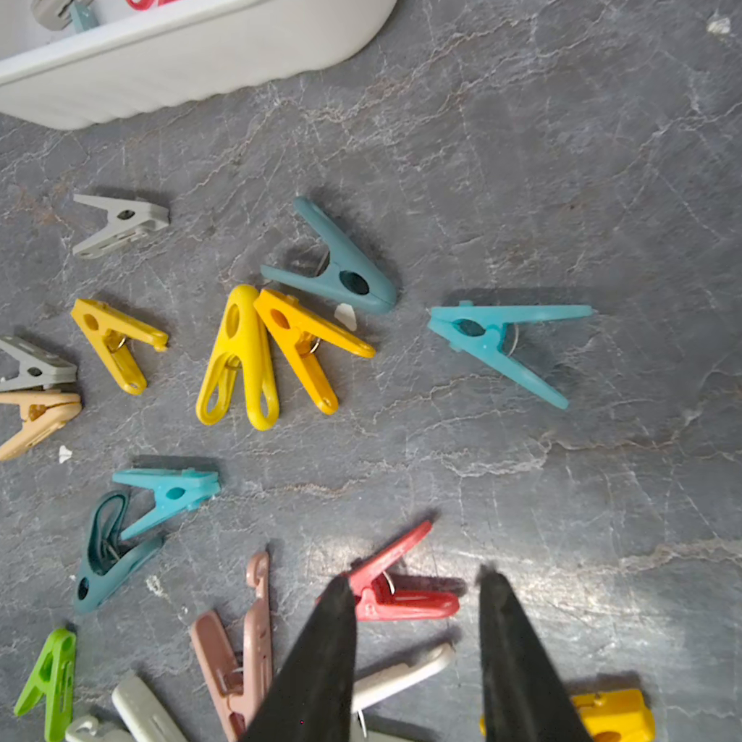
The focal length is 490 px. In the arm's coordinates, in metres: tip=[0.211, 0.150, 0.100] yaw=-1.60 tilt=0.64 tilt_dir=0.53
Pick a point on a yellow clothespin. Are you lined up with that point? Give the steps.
Yellow clothespin: pixel (298, 329)
Where the gripper would land if it went straight down: (501, 496)
Gap right in the image ≈ -0.079 m
Gap up in the image ≈ 0.058 m
Image right, in the arm's axes = (cos(yaw), sin(yaw)) = (cos(-1.60), sin(-1.60)) = (-0.029, -1.000)
Image up, in the arm's axes = (-sin(yaw), cos(yaw)) = (1.000, -0.029)
Move = gap right * image right + gap up * image up = -0.079 * (-0.029, -1.000) + 0.058 * (1.000, -0.029) = (0.060, 0.077) m
New position = tip + move = (0.211, 0.150) + (0.060, 0.077) = (0.271, 0.227) m
Distance to move = sqrt(0.060^2 + 0.077^2) = 0.098 m
Lined up (within 0.02 m)? 0.098 >= 0.02, so no
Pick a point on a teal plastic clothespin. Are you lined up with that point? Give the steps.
Teal plastic clothespin: pixel (472, 326)
Where the gripper would land if it went straight down: (501, 496)
Gap right in the image ≈ -0.009 m
Gap up in the image ≈ 0.058 m
Image right, in the arm's axes = (cos(yaw), sin(yaw)) = (cos(-1.60), sin(-1.60)) = (-0.029, -1.000)
Image up, in the arm's axes = (-sin(yaw), cos(yaw)) = (1.000, -0.029)
Move = gap right * image right + gap up * image up = -0.009 * (-0.029, -1.000) + 0.058 * (1.000, -0.029) = (0.058, 0.007) m
New position = tip + move = (0.211, 0.150) + (0.058, 0.007) = (0.269, 0.157) m
Distance to move = sqrt(0.058^2 + 0.007^2) = 0.058 m
Lined up (within 0.02 m)? 0.058 >= 0.02, so no
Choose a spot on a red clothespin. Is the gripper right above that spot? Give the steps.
Red clothespin: pixel (380, 603)
Where the gripper would land if it went straight down: (501, 496)
Gap right in the image ≈ -0.043 m
Gap up in the image ≈ -0.039 m
Image right, in the arm's axes = (cos(yaw), sin(yaw)) = (cos(-1.60), sin(-1.60)) = (-0.029, -1.000)
Image up, in the arm's axes = (-sin(yaw), cos(yaw)) = (1.000, -0.029)
Move = gap right * image right + gap up * image up = -0.043 * (-0.029, -1.000) + (-0.039) * (1.000, -0.029) = (-0.038, 0.044) m
New position = tip + move = (0.211, 0.150) + (-0.038, 0.044) = (0.173, 0.194) m
Distance to move = sqrt((-0.038)^2 + 0.044^2) = 0.058 m
Lined up (within 0.02 m)? 0.058 >= 0.02, so no
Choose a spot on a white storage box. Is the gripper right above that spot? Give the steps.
White storage box: pixel (284, 11)
Where the gripper would land if it went straight down: (501, 496)
Gap right in the image ≈ -0.059 m
Gap up in the image ≈ 0.150 m
Image right, in the arm's axes = (cos(yaw), sin(yaw)) = (cos(-1.60), sin(-1.60)) = (-0.029, -1.000)
Image up, in the arm's axes = (-sin(yaw), cos(yaw)) = (1.000, -0.029)
Move = gap right * image right + gap up * image up = -0.059 * (-0.029, -1.000) + 0.150 * (1.000, -0.029) = (0.152, 0.055) m
New position = tip + move = (0.211, 0.150) + (0.152, 0.055) = (0.363, 0.205) m
Distance to move = sqrt(0.152^2 + 0.055^2) = 0.162 m
Lined up (within 0.02 m)? 0.162 >= 0.02, so no
